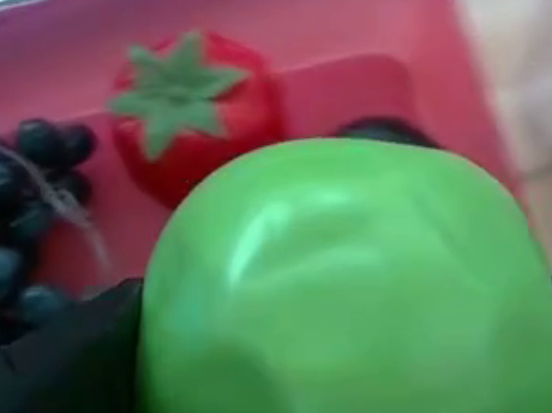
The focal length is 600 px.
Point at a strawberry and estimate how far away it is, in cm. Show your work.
Position in the image: (185, 107)
Edge pixels: (118, 149), (263, 58)
Span in pixels = sqrt((263 - 118)^2 + (149 - 58)^2) = 171 px
Physical span ≈ 6.0 cm
Depth = focal length * physical span / span in pixels = 600 * 6.0 / 171 = 21.1 cm
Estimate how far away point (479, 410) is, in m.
0.073
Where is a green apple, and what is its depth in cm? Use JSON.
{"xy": [357, 329], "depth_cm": 7.4}
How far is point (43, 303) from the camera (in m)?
0.201
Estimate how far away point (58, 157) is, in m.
0.236
